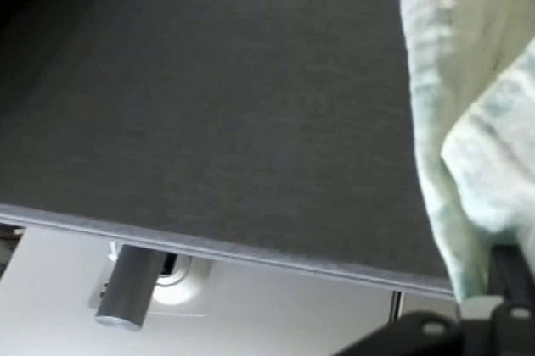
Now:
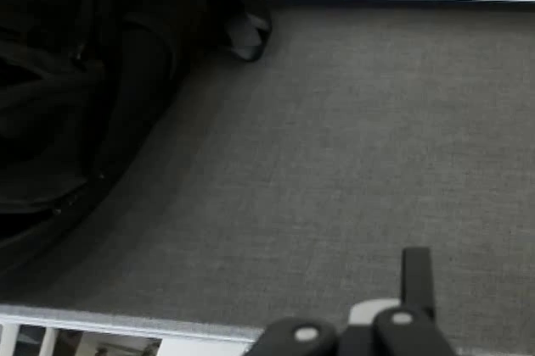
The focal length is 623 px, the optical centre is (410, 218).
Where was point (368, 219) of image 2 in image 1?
[232, 133]
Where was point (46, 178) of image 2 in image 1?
out of view
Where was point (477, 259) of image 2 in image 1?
[329, 179]
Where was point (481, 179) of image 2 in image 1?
[342, 107]
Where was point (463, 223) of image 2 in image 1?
[320, 145]
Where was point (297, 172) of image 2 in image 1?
[166, 80]
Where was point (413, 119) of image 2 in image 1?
[286, 43]
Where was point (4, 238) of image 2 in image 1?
out of view
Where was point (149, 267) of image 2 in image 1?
[3, 154]
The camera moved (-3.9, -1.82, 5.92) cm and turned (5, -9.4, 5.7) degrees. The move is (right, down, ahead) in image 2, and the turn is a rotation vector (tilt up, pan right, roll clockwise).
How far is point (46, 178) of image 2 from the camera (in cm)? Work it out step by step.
Same point in image 1: out of view, so can't triangulate
Depth by eye ≈ 48.7 cm
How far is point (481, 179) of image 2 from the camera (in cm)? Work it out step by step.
Same point in image 1: (342, 107)
Lens distortion: small
Without the rotation = (342, 107) rotated by (-5, 9.4, -5.7) degrees = (437, 165)
Shift in x = 437 − 481 = -44 px
Pixels from centre = 437 − 410 = 27 px
Depth = (focal length × move right − pixels from centre × move ahead) ÷ shift = (623 × (-3.9) − 27 × 5.92) ÷ (-44) = (-2429.7 − 159.84) ÷ (-44) = -2589.54 ÷ (-44) = 58.9 cm
